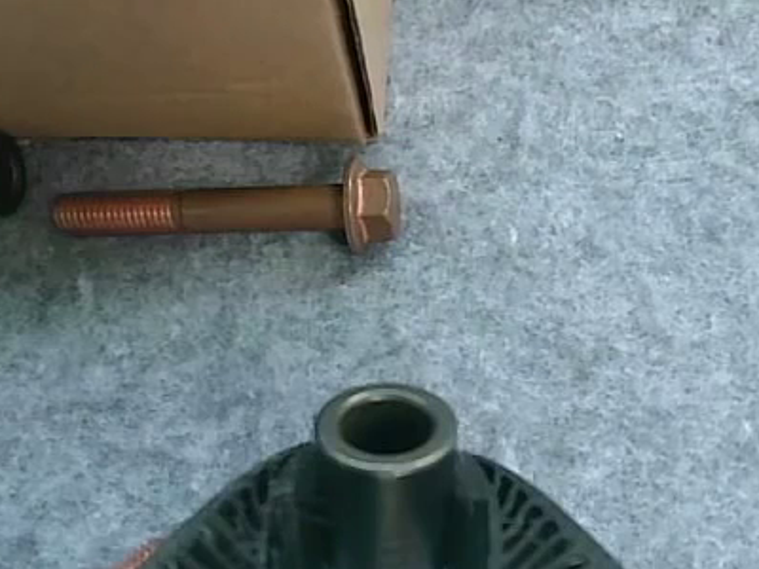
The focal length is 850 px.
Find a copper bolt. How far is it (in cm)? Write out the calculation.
Location: (361, 205)
Opposite edges: (120, 235), (399, 200)
Span in pixels = sqrt((399 - 120)**2 + (235 - 200)**2) = 281 px
True span ~ 6.2 cm
Distance from the camera = focal length * true span / span in pixels = 850 * 6.2 / 281 = 18.8 cm
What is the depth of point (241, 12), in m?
0.15
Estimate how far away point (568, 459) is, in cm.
17.5
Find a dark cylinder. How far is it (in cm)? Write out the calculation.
Location: (386, 437)
Opposite edges: (329, 519), (444, 519)
Span in pixels = 444 - 329 = 115 px
True span ~ 1.5 cm
Distance from the camera = focal length * true span / span in pixels = 850 * 1.5 / 115 = 11.1 cm
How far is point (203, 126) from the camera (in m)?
0.18
